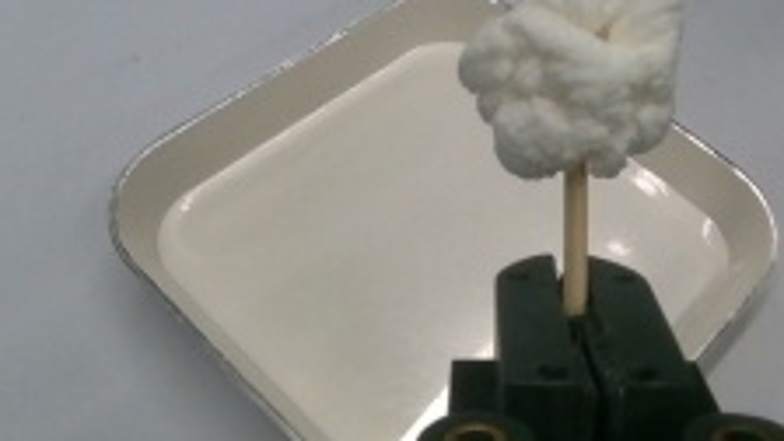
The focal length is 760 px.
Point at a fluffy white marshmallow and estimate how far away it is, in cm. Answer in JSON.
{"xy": [572, 57], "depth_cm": 8.6}
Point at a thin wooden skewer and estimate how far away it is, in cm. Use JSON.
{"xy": [582, 267], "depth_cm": 9.8}
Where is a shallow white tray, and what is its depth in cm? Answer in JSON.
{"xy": [323, 215], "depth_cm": 22.5}
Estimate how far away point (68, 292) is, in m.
0.204
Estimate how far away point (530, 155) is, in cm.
9.1
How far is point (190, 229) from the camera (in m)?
0.216
